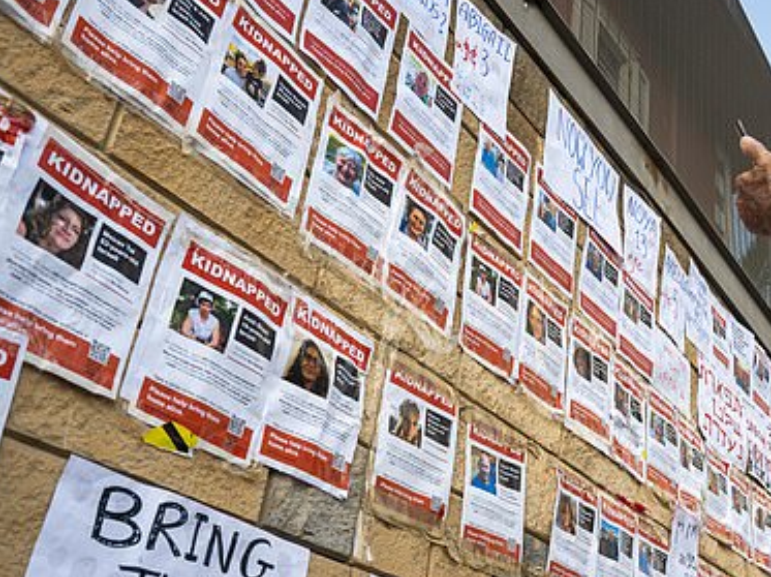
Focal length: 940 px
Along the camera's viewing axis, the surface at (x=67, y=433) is 1075 mm out.
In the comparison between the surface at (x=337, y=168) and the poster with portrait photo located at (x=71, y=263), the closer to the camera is the poster with portrait photo located at (x=71, y=263).
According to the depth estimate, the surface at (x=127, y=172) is 1184 mm from the camera.
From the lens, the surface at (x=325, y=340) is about 1408 mm away.
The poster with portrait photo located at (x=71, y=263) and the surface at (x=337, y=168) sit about 511 mm from each other.
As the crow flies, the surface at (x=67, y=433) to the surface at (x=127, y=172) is 341 mm.
